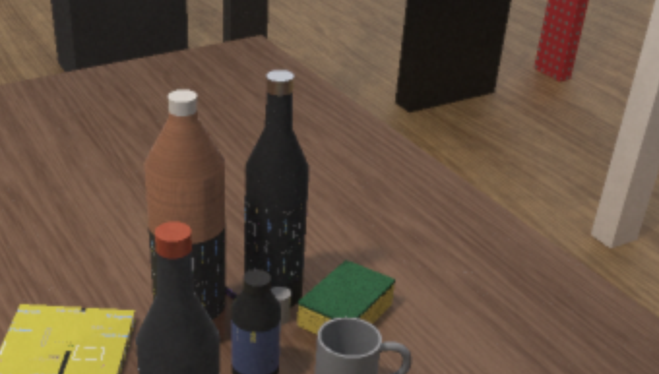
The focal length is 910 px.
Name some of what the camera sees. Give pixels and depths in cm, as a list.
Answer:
- book [64,367]: 99.7 cm
- sponge [345,297]: 111.0 cm

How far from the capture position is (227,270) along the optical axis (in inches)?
47.65

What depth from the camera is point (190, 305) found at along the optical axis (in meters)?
0.77

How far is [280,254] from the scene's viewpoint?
1.10 meters

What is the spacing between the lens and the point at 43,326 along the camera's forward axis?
3.470ft

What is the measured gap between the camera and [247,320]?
3.185 ft

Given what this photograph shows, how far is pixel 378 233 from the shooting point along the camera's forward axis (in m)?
1.31

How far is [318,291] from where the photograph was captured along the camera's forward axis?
111.7cm

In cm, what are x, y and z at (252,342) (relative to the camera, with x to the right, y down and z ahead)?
(-8.4, 17.0, 98.3)

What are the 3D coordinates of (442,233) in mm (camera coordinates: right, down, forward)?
(158, 68, 1321)

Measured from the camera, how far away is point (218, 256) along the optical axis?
3.340 feet
